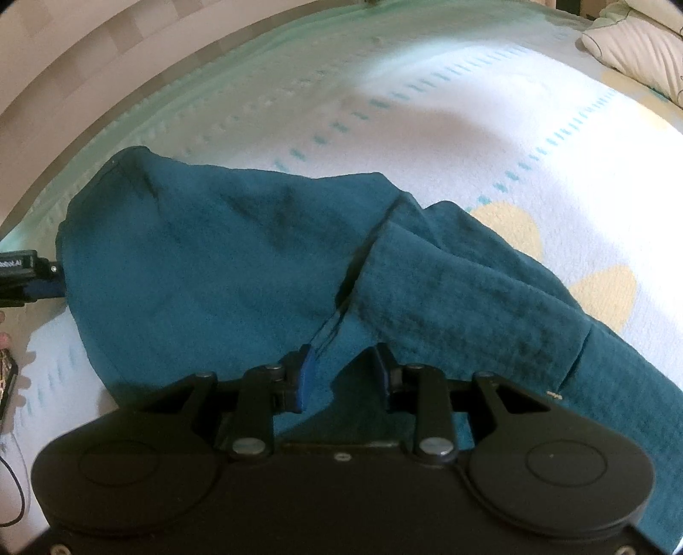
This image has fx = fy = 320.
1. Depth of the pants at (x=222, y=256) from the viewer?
Roughly 0.173 meters.
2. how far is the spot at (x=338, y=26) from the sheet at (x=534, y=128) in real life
~0.419 meters
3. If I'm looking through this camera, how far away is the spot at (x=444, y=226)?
It's 0.168 meters away.
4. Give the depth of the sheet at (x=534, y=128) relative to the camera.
0.217 meters from the camera.
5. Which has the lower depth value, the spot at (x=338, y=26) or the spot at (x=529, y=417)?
The spot at (x=529, y=417), I think.
